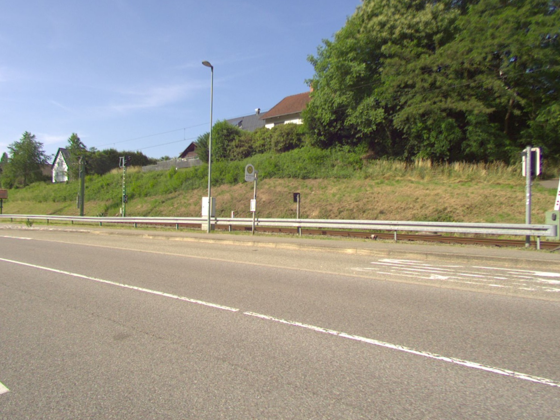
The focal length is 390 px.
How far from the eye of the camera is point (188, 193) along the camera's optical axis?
4069cm

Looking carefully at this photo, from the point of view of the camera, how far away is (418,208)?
2258cm

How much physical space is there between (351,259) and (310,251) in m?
2.06

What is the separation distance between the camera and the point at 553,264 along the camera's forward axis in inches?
368

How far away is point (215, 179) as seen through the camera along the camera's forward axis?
38.5m

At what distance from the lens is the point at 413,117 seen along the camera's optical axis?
84.5ft

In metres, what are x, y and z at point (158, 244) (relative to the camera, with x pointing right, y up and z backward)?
(-5.05, -1.38, -15.81)

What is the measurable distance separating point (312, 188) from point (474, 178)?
10503 millimetres

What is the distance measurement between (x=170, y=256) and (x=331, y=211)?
51.5 feet

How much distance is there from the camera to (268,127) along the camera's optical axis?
4880 cm

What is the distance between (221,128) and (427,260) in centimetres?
3490

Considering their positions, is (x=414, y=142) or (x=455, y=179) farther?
(x=414, y=142)

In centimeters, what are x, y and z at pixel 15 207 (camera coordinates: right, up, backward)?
(-5384, 52, -7497)

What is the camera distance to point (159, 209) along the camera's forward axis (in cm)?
3984

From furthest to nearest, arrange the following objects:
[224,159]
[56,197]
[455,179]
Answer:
[56,197] > [224,159] > [455,179]

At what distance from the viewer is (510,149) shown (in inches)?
1058

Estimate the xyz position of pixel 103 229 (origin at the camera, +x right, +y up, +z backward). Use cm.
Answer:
(-1159, -129, -2463)

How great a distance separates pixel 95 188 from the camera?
190ft

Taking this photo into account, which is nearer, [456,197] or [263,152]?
[456,197]

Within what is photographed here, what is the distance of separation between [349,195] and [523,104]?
13.9 meters

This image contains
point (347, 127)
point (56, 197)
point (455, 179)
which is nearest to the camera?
point (455, 179)

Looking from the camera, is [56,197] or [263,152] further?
[56,197]

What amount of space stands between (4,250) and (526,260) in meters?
16.2
